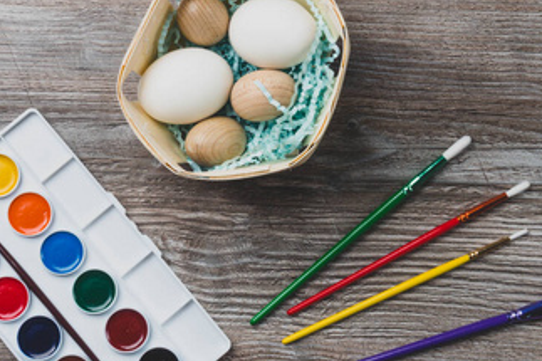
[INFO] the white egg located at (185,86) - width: 4 centimetres.
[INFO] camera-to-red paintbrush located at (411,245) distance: 65 centimetres.
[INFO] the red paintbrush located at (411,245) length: 17 centimetres.
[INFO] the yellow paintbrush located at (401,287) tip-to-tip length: 17 centimetres.
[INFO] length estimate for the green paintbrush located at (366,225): 18 centimetres.
